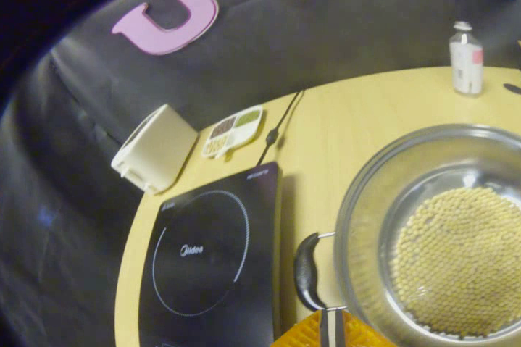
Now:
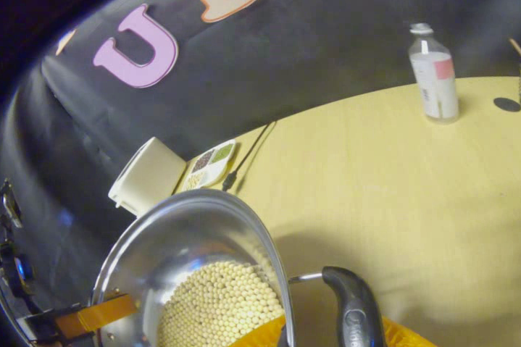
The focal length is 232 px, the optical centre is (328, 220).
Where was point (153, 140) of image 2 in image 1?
[165, 108]
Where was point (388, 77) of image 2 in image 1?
[415, 59]
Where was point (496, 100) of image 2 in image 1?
[504, 85]
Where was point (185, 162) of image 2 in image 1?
[197, 131]
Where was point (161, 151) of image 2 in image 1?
[173, 119]
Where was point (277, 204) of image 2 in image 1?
[337, 156]
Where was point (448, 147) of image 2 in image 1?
[480, 115]
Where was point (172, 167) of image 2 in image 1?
[184, 135]
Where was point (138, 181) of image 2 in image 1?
[148, 148]
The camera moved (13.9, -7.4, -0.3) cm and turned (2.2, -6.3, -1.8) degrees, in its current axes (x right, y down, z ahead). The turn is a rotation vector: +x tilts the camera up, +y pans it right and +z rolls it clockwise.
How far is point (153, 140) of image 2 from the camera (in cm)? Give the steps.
In image 1: (165, 108)
Lens distortion: too large to triangulate
Estimated depth ≈ 49.5 cm
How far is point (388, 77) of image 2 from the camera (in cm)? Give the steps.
In image 1: (415, 59)
Lens distortion: too large to triangulate
Estimated depth ≈ 41.0 cm
